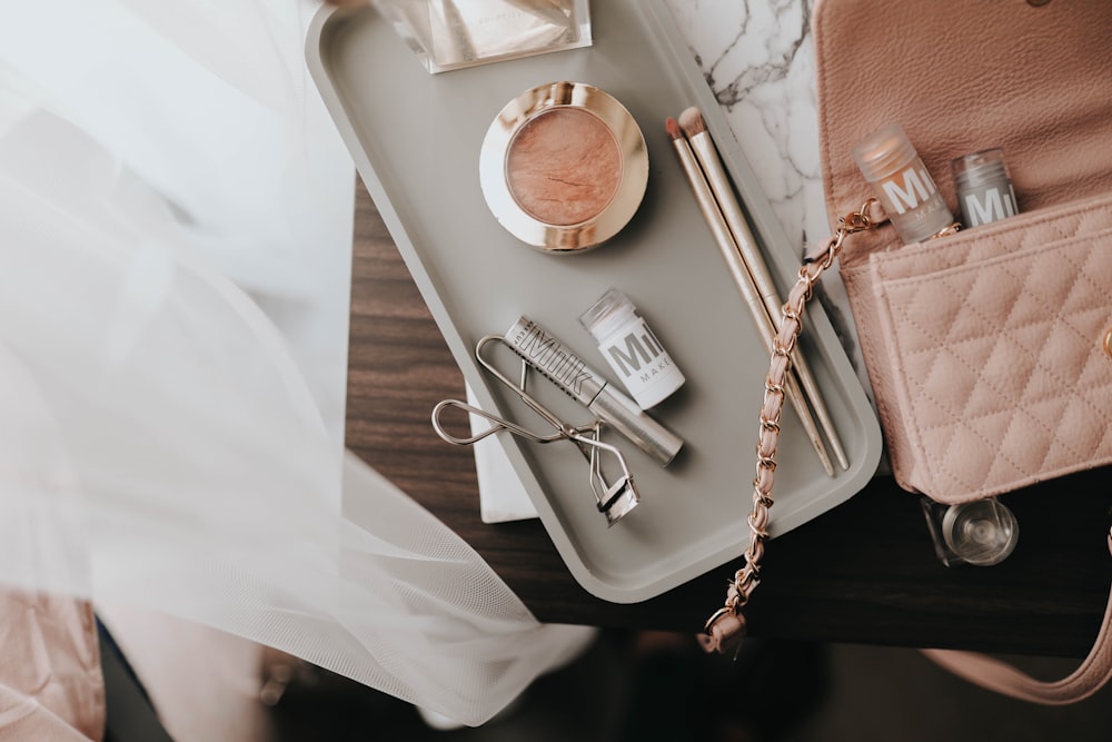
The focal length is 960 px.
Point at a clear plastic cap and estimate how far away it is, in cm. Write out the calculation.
Position in the image: (981, 531)
Endpoints: (942, 525), (1019, 537)
Apparent span = √((1019 − 942)² + (537 − 525)²) = 78 px
True span ≈ 3.3 cm
Distance = focal length × true span / apparent span = 960 × 3.3 / 78 = 40.6 cm
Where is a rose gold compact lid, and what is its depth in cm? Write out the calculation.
Position in the image: (564, 167)
Endpoints: (544, 249), (582, 82)
Apparent span = √((582 − 544)² + (249 − 82)²) = 171 px
True span ≈ 6.8 cm
Distance = focal length × true span / apparent span = 960 × 6.8 / 171 = 38.2 cm
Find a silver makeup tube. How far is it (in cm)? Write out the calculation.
Position in the image: (592, 388)
Endpoints: (509, 328), (674, 455)
Apparent span = √((674 − 509)² + (455 − 328)²) = 208 px
True span ≈ 8.4 cm
Distance = focal length × true span / apparent span = 960 × 8.4 / 208 = 38.8 cm
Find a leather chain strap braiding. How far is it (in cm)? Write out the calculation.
Position in the image: (770, 433)
Endpoints: (716, 650), (870, 199)
Apparent span = √((870 − 716)² + (650 − 199)²) = 477 px
True span ≈ 18.3 cm
Distance = focal length × true span / apparent span = 960 × 18.3 / 477 = 36.8 cm
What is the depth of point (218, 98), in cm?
39.1
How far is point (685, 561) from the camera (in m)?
0.392
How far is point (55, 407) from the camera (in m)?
0.301
